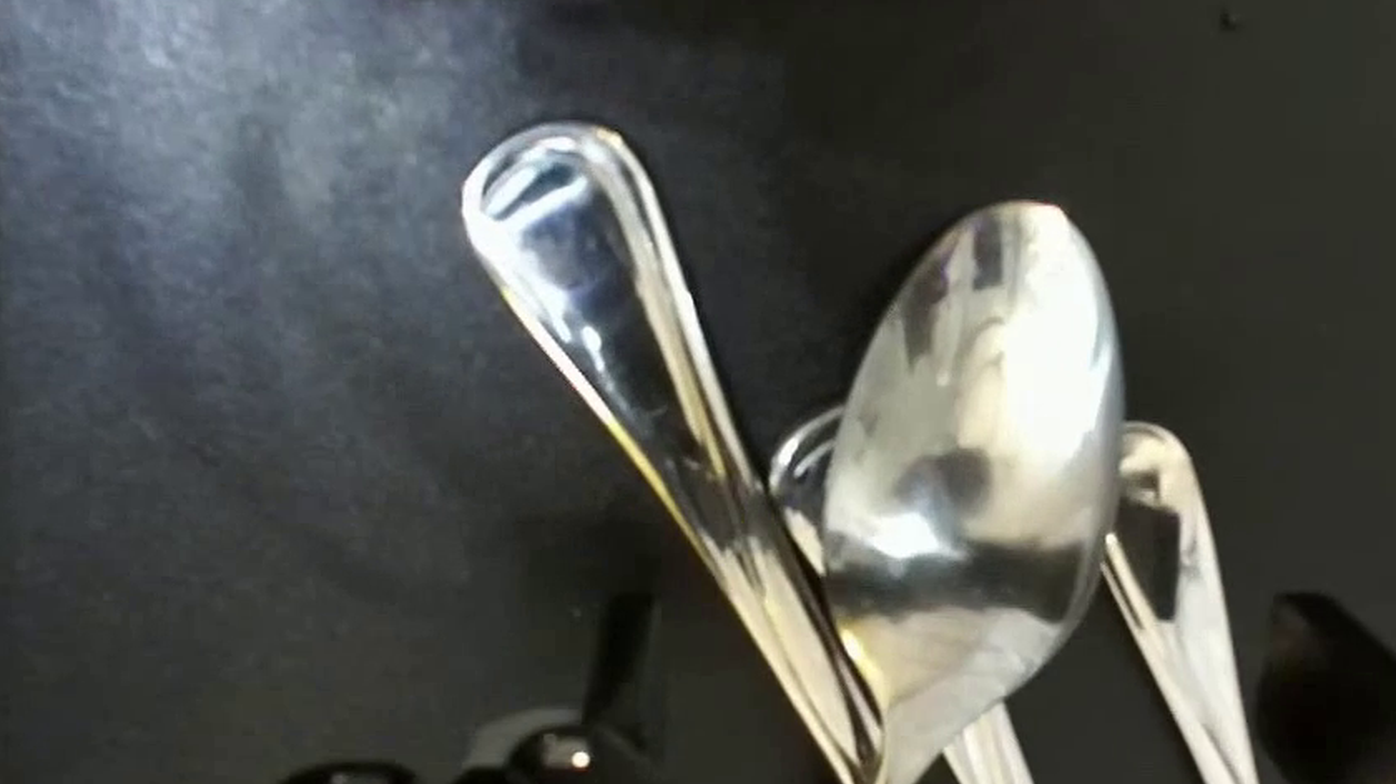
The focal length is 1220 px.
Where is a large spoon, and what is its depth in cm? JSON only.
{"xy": [560, 206], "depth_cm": 15.7}
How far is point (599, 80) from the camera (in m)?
0.153
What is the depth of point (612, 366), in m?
0.164
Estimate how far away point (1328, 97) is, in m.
0.163
